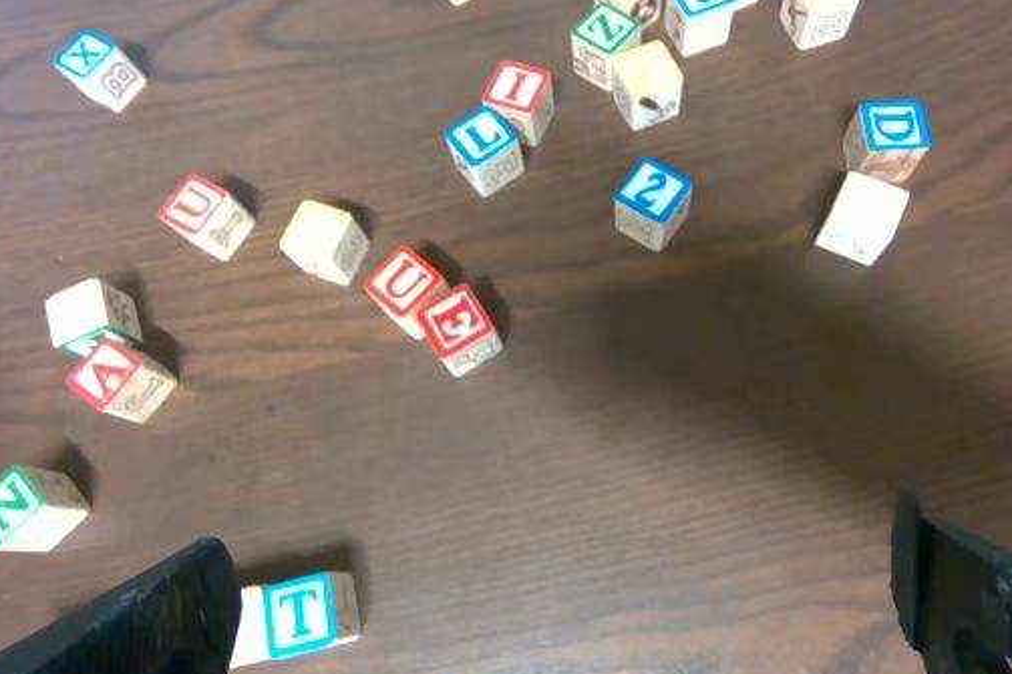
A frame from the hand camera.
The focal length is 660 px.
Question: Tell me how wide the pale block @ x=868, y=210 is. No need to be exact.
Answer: Around 32 mm, I'd say.

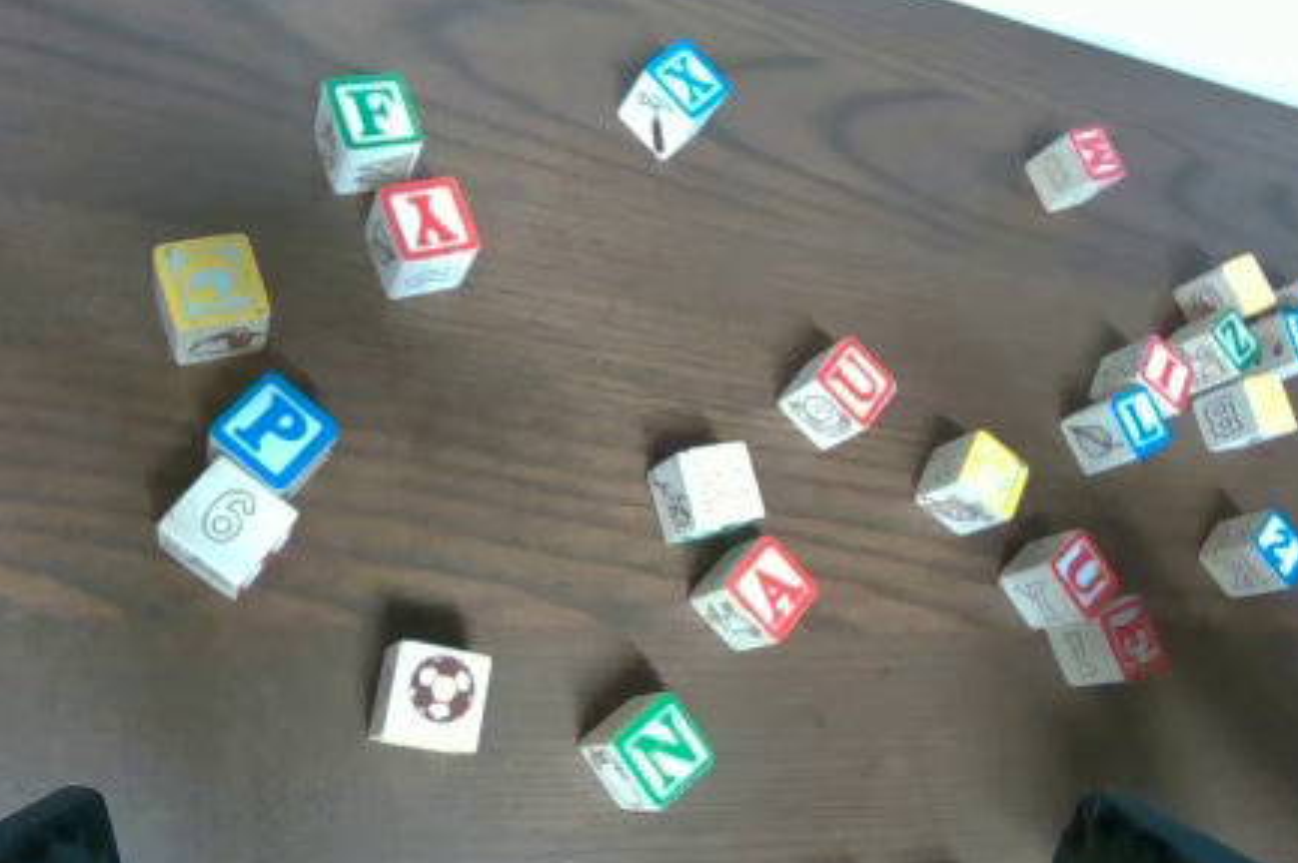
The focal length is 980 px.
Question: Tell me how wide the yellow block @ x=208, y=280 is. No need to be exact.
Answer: Around 30 mm, I'd say.

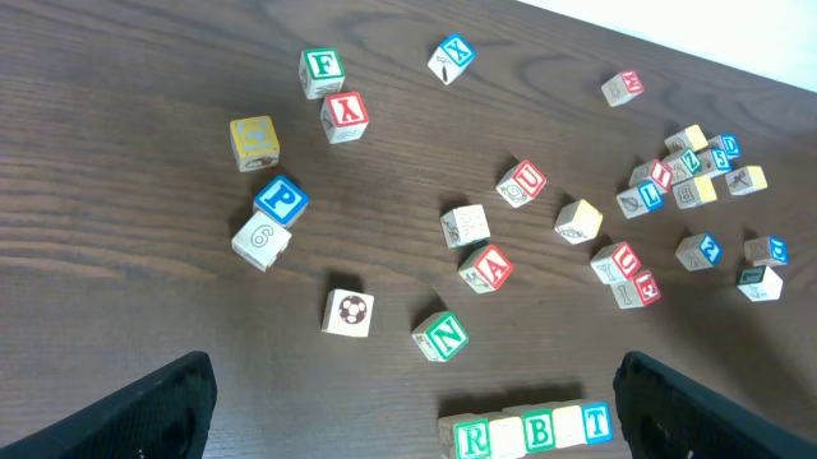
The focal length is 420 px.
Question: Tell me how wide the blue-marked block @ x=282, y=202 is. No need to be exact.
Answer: Around 33 mm, I'd say.

